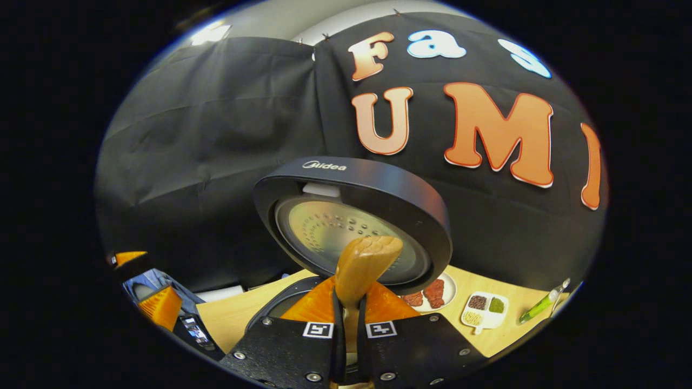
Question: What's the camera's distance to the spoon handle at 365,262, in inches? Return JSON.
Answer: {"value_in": 3.5}

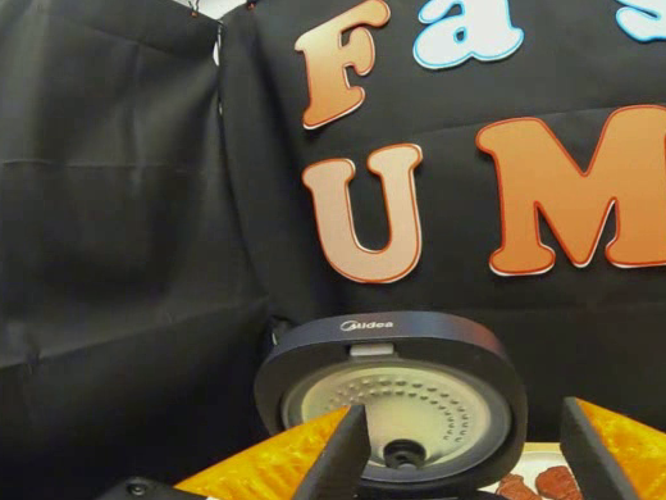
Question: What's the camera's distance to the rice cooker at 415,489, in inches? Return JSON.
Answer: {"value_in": 13.8}

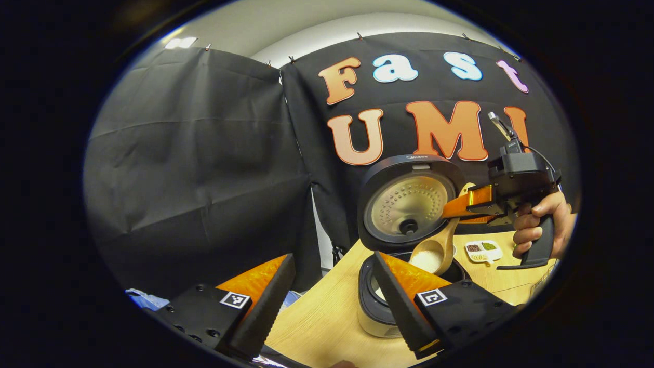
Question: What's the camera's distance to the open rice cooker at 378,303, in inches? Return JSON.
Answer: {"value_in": 8.2}

